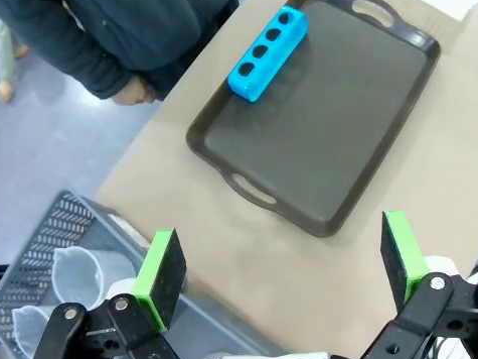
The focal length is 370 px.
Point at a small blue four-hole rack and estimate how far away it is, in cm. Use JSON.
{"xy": [267, 54], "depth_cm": 57.6}
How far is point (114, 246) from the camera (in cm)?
57.3
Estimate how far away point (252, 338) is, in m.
0.434
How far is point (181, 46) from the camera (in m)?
0.705
